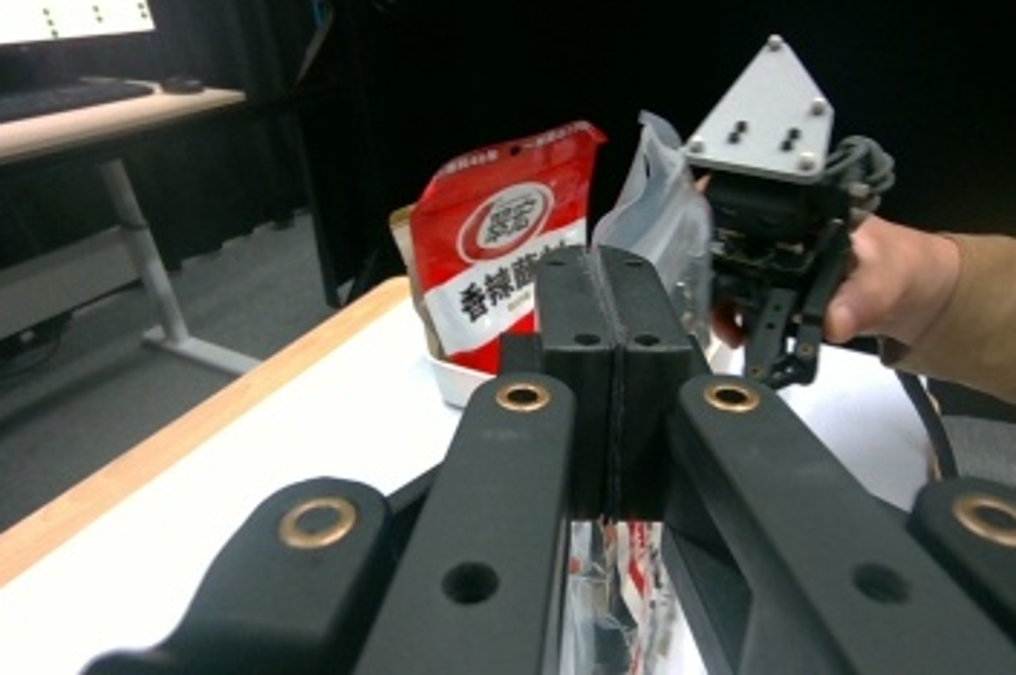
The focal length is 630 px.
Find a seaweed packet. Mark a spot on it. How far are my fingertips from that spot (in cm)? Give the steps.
Where the fingertips would meet: pixel (575, 302), depth ≈ 10.8 cm
Seaweed packet: pixel (500, 212), depth ≈ 45.6 cm
Forward = object depth − fingertip depth = 45.6 − 10.8 = 34.8 cm
Right of the fingertips ≈ -3.9 cm
Down from the fingertips ≈ -8.1 cm
Straight-line distance = √(forward² + right² + down²) = √(34.8² + (-3.9)² + (-8.1)²) = 35.9 cm
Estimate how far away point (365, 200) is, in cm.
162.5
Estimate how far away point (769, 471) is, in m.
0.06
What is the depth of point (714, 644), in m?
0.07
